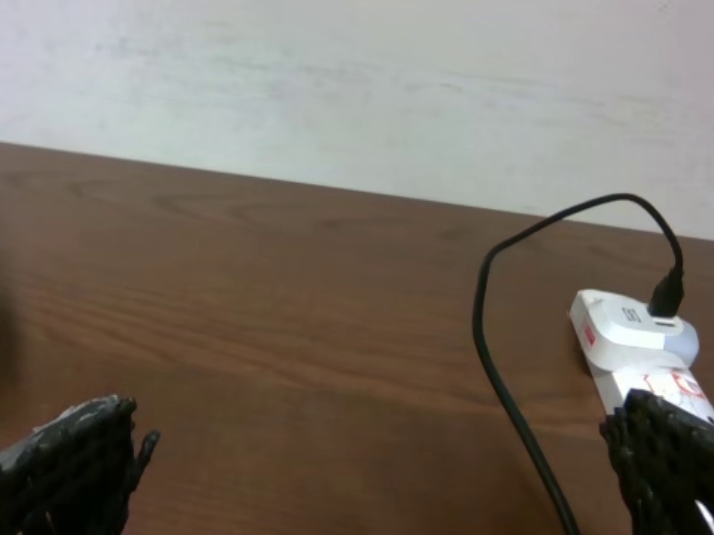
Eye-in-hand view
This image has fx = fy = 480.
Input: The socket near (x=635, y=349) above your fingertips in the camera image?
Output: yes
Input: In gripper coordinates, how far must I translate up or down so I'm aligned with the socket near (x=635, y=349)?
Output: down by 111mm
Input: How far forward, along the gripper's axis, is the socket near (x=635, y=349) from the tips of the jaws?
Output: 195mm
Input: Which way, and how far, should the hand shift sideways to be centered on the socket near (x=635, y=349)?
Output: right by 179mm
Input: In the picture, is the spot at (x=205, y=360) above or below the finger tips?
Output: above
